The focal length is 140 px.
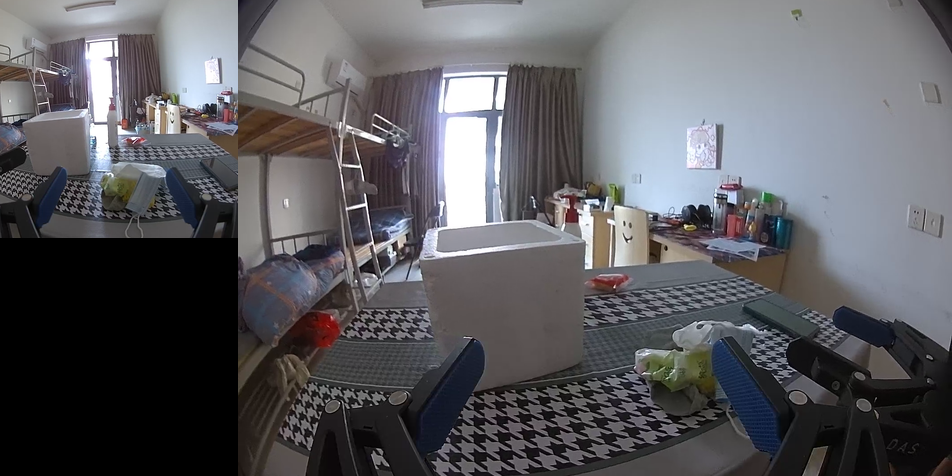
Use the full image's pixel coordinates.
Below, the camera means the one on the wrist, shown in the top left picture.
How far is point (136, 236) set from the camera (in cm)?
16.3

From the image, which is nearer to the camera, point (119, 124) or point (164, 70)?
point (164, 70)

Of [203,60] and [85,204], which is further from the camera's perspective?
[203,60]

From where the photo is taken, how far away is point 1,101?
200.5cm

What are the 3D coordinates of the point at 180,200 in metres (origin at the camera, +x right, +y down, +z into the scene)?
(0.042, 0.054, 0.076)

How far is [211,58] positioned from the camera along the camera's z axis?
1295mm

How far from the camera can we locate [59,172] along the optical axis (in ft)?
0.312

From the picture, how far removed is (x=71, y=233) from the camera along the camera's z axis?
0.165m

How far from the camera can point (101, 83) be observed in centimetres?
405.8

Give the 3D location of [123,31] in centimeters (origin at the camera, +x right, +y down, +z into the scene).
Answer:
(15.9, -264.7, 362.2)

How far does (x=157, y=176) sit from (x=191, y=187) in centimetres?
13.4

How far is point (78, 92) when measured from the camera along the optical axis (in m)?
3.893

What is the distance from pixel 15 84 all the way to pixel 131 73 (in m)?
3.060

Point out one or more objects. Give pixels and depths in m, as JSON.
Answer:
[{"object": "red packet", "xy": [134, 140], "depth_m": 0.567}, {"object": "open white foam box", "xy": [59, 143], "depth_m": 0.326}, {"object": "grey cloth", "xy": [112, 201], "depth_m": 0.223}, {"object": "dark phone", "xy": [221, 177], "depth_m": 0.270}, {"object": "pale blue face mask", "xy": [144, 191], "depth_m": 0.215}, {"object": "cluttered desk", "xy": [227, 125], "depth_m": 0.814}]

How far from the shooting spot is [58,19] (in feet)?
9.094

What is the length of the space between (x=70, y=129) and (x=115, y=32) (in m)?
4.235

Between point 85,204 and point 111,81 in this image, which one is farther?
point 111,81

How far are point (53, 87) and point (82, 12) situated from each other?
2.391 metres
